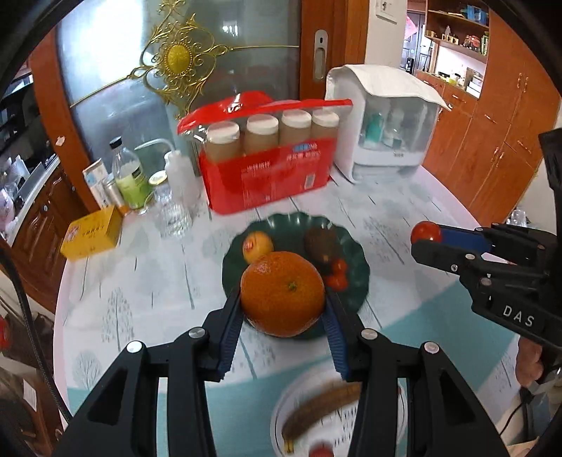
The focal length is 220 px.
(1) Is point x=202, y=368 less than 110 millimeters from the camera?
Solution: Yes
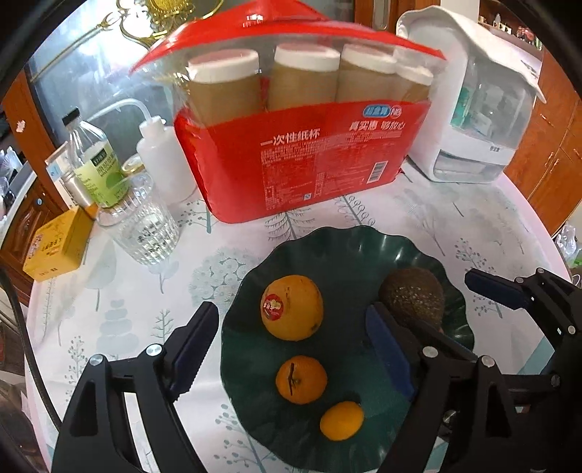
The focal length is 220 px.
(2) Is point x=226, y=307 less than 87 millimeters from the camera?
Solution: No
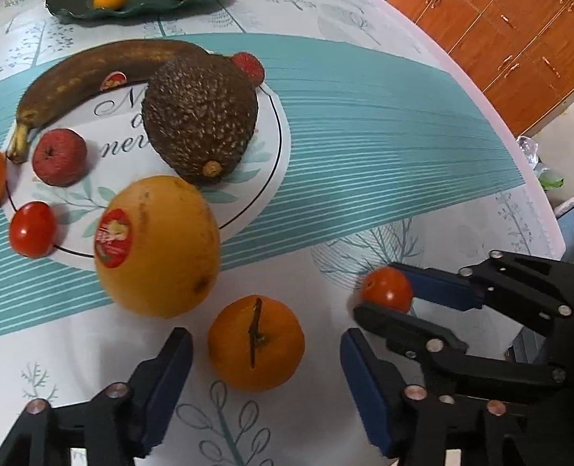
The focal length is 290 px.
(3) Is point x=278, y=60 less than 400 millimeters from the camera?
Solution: Yes
